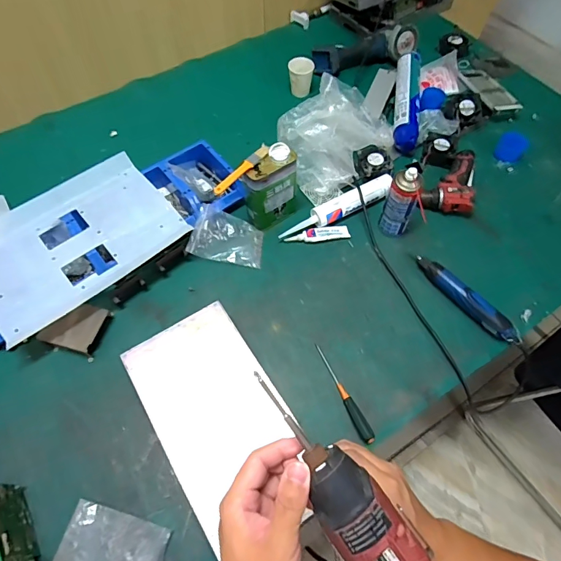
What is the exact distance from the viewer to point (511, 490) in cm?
134.9

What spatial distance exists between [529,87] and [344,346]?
1.02 meters

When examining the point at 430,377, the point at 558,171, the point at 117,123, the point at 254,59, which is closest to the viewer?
the point at 430,377

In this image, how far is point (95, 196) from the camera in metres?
0.93

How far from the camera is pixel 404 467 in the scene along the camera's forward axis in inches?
54.88

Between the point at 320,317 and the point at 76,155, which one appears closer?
the point at 320,317

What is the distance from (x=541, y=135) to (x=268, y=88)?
784 millimetres

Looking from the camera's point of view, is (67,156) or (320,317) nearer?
(320,317)

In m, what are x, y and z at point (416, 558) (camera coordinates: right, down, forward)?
(0.099, 0.203, 0.294)

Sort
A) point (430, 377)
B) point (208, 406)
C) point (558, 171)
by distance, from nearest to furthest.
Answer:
point (208, 406) → point (430, 377) → point (558, 171)

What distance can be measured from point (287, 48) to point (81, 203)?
2.735ft

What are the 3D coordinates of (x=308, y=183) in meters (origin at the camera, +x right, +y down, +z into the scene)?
(0.071, -0.244, 1.020)

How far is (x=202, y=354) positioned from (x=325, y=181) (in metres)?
0.52

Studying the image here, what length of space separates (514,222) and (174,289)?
867 millimetres

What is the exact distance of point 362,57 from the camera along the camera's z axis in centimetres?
121.7

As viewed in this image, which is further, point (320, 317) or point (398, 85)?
point (398, 85)

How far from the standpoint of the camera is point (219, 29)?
127.3 centimetres

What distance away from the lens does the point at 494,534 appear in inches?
51.41

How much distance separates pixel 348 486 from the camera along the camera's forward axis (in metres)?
0.30

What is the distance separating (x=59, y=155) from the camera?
108.5 centimetres

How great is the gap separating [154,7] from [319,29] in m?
0.52

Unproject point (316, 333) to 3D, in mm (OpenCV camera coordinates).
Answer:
(76, 111, 846)

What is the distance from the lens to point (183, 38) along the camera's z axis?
1248 mm
